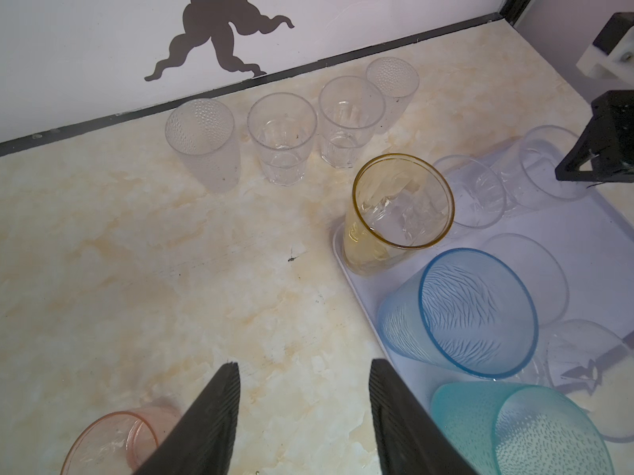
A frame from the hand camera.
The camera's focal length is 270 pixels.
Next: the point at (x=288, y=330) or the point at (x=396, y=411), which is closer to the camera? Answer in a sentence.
Weighing the point at (x=288, y=330) against the point at (x=396, y=411) for camera distance, the nearer is the point at (x=396, y=411).
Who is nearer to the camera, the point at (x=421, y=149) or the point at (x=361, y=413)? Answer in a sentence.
Between the point at (x=421, y=149) and the point at (x=361, y=413), the one that comes first in depth is the point at (x=361, y=413).
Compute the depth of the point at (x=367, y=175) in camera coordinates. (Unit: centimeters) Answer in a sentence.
From where the picture was taken, the point at (x=367, y=175) is about 23.6 centimetres away.
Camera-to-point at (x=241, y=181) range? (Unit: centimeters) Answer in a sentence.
The z-distance from the camera to the point at (x=241, y=181) is 37.8 centimetres.
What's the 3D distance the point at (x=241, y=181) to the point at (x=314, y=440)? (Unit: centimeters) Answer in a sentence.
The distance separating the point at (x=241, y=181) and the point at (x=314, y=440) is roughly 30.8 centimetres.
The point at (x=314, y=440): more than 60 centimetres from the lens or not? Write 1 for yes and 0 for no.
0
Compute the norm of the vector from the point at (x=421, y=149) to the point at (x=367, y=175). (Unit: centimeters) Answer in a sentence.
The vector from the point at (x=421, y=149) to the point at (x=367, y=175) has a length of 22.9 centimetres.
